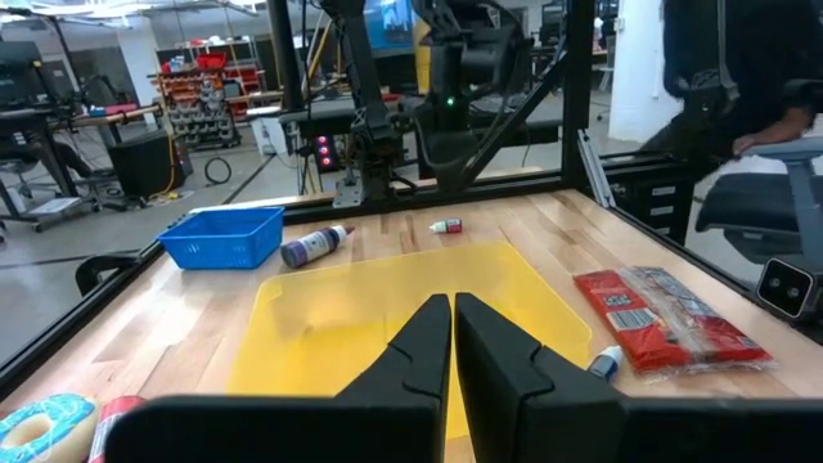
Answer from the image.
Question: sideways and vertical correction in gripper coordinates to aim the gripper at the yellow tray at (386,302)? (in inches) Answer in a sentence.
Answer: The alignment correction needed for the yellow tray at (386,302) in the tool frame is 1.7 inches to the left and 7.1 inches down.

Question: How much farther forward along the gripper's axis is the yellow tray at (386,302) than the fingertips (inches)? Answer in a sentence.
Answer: The gripper's remaining advance to be level with the yellow tray at (386,302) is 12.7 inches.

